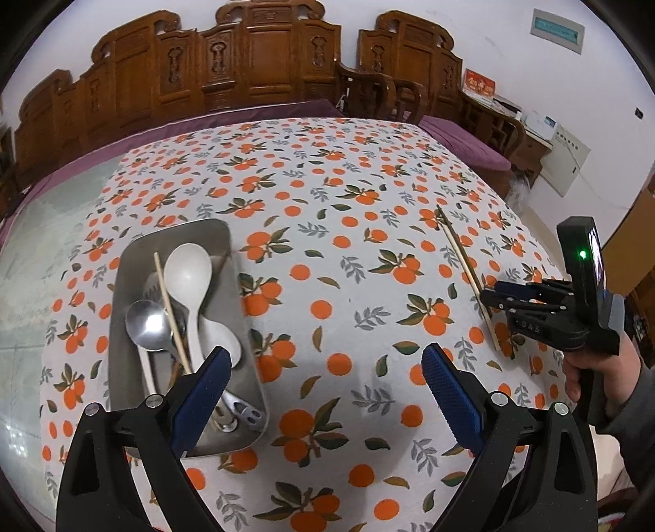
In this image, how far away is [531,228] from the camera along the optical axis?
1.35m

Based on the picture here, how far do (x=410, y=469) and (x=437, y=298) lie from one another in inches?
7.20

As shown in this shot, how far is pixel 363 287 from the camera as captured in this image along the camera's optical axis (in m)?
0.27

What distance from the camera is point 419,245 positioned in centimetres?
31.4

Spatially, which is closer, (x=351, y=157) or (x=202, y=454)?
(x=202, y=454)

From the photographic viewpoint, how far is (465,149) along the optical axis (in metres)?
0.84

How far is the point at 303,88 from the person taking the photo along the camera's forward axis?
973 millimetres

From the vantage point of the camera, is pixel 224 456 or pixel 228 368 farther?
pixel 224 456

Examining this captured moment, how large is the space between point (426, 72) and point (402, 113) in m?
0.69

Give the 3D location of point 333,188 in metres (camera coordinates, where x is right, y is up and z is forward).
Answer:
(0.010, 0.138, 0.369)

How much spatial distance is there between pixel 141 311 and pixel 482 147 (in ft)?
4.45

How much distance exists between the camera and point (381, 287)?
267mm

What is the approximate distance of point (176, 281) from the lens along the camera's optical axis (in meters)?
0.22

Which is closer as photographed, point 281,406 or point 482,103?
point 281,406

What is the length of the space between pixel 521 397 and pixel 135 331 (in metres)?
0.40

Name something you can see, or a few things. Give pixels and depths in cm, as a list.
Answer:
- metal spoon [147, 323]: 17.6 cm
- chopstick [171, 315]: 19.5 cm
- white plastic spoon [188, 274]: 21.9 cm
- steel tray [123, 287]: 18.4 cm
- tablecloth [328, 229]: 31.2 cm

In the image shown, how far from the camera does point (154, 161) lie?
1.337 ft

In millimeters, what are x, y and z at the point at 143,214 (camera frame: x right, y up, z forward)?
(-286, 100, 305)
